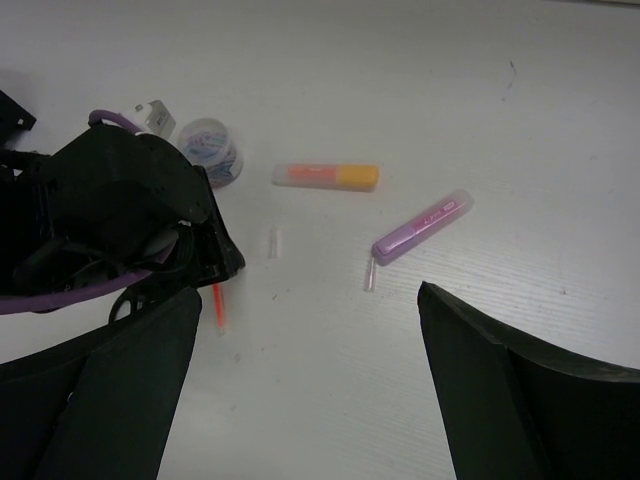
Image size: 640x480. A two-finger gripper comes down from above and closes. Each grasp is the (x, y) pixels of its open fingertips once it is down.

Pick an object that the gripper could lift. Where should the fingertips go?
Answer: [[416, 211], [438, 237]]

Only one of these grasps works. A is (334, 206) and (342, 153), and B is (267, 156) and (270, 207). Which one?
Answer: A

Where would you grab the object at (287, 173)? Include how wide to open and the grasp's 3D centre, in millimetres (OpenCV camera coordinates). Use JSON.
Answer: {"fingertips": [[321, 195], [327, 161]], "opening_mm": 44, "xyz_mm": [3, -72, 445]}

